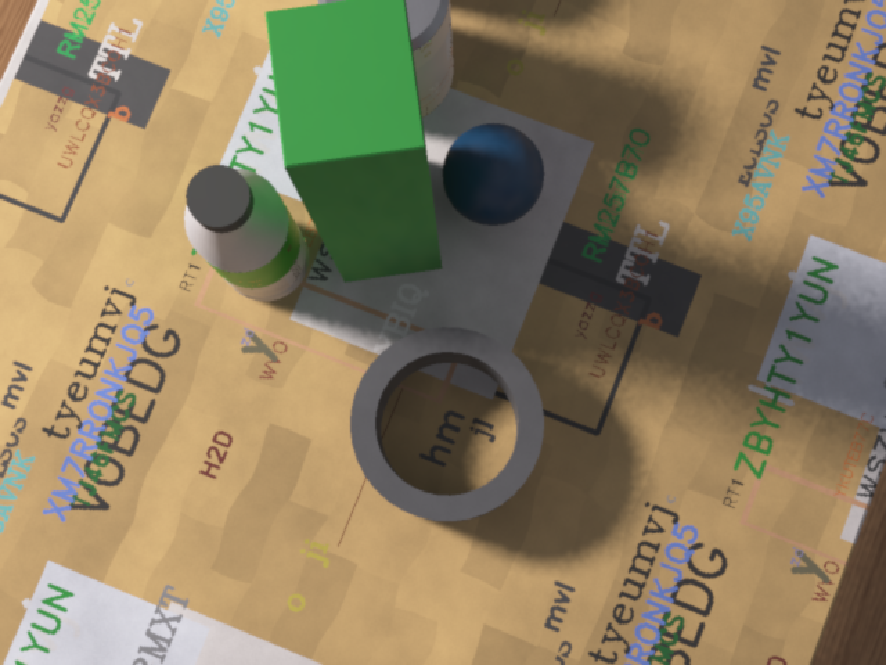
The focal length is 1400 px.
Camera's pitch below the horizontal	82 degrees
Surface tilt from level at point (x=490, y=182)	23 degrees
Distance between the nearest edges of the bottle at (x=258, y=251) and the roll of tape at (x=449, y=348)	0.068 metres
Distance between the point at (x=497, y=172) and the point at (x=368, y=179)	0.178 metres
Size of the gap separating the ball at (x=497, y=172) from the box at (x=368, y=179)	0.007 metres
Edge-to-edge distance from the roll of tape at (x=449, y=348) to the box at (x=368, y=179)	0.040 metres
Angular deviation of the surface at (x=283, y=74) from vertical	90 degrees
